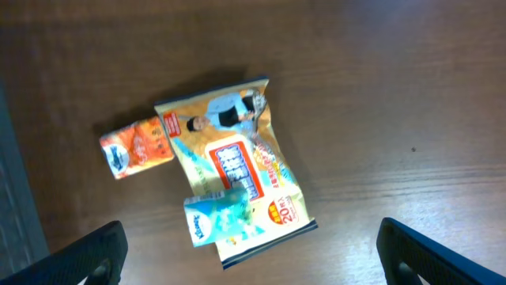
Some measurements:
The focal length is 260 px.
the small teal-green plastic packet at pixel (218, 210) real width (centimetres):
7
depth of the small teal-green plastic packet at pixel (218, 210) (centimetres):
29
viewer distance to the yellow packet at pixel (217, 121) (centimetres):
29
